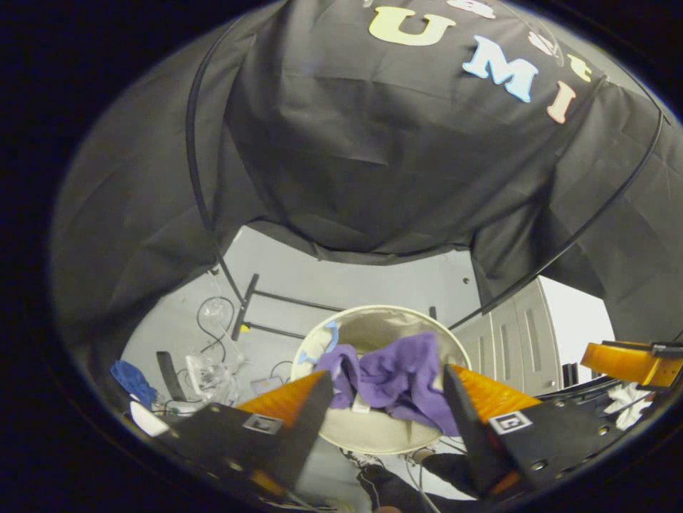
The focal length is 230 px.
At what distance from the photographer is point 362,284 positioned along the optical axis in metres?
1.114

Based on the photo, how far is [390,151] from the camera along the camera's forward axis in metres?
0.733

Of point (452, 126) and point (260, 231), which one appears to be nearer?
point (452, 126)

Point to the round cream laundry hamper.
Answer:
(360, 323)

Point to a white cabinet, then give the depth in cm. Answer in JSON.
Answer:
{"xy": [517, 343], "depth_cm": 50.9}

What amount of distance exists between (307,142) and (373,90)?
12.50 inches

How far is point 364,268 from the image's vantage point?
1171 millimetres

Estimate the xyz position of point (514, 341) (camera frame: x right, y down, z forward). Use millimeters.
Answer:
(541, 317, 523)

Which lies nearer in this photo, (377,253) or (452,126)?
(452,126)

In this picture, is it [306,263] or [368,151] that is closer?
[368,151]

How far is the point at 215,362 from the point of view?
2.590ft

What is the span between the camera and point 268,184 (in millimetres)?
927

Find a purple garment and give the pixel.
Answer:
(396, 377)

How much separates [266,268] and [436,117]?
3.439ft

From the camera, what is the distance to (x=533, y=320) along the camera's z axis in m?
0.473

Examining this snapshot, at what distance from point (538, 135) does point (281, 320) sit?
4.854 ft

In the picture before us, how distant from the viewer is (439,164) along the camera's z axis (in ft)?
2.447

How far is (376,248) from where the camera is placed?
111.7cm

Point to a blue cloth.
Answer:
(132,380)

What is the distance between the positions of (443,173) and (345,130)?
1.390ft

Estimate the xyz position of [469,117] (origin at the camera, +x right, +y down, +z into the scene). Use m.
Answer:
(0.426, -0.578, 0.571)
